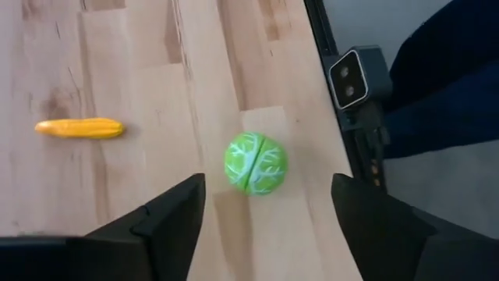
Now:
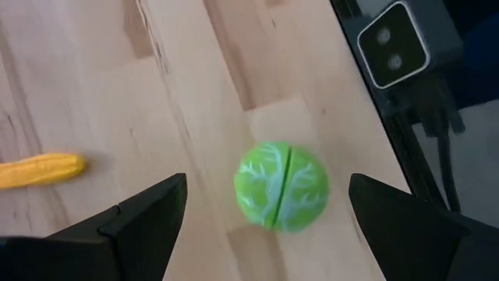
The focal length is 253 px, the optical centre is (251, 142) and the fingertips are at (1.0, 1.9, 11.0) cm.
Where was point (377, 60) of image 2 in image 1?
[340, 88]
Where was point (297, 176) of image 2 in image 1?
[265, 154]
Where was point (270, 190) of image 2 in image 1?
[245, 161]
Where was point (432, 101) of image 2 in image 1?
[372, 122]
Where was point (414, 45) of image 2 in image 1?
[360, 81]
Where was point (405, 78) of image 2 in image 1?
[353, 103]
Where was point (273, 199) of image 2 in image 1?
[247, 168]
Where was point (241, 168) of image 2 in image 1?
[230, 146]
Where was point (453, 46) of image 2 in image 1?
[386, 84]
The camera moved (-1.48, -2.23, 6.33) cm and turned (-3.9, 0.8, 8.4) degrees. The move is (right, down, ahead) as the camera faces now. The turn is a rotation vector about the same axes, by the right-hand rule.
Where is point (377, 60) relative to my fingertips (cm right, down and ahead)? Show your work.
Match in image 1: (340, 88)
Lens distortion: small
With the camera's turn undone = (340, 88) rotated by (3.9, -0.8, -8.4) degrees = (327, 58)
Shift in x = 327 - 377 = -50 px
Pixels from centre = 327 - 251 = 76 px
Depth = (focal length * move right - pixels from centre * move ahead) / shift = (253 * (-1.48) - 76 * 6.33) / (-50) = (-374.44 - 481.08) / (-50) = -855.52 / (-50) = 17.1 cm
Right of the camera = (x - centre x) * depth / focal length = (377 - 251) * 17.1 / 253 = 8.5 cm
Down from the camera = (y - centre y) * depth / focal length = (60 - 142) * 17.1 / 253 = -5.5 cm
From the fingertips = (right, down, depth) - fingertips = (8.5, -5.5, 17.1) - (1.0, 1.9, 11.0) = (7.5, -7.4, 6.1) cm
Between the fingers? no
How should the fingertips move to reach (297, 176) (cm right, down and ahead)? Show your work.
Match in image 1: (265, 154)
Lens distortion: small
With the camera's turn undone = (265, 154) rotated by (3.9, -0.8, -8.4) degrees = (262, 135)
Shift in y = 135 - 176 = -41 px
Pixels from centre = 135 - 142 = -7 px
Depth = (focal length * move down - pixels from centre * move ahead) / shift = (253 * (-2.23) - (-7) * 6.33) / (-41) = (-564.19 - (-44.31)) / (-41) = -519.88 / (-41) = 12.7 cm
Right of the camera = (x - centre x) * depth / focal length = (297 - 251) * 12.7 / 253 = 2.3 cm
Down from the camera = (y - centre y) * depth / focal length = (176 - 142) * 12.7 / 253 = 1.7 cm
From the fingertips = (right, down, depth) - fingertips = (2.3, 1.7, 12.7) - (1.0, 1.9, 11.0) = (1.3, -0.2, 1.7) cm
Between the fingers? no
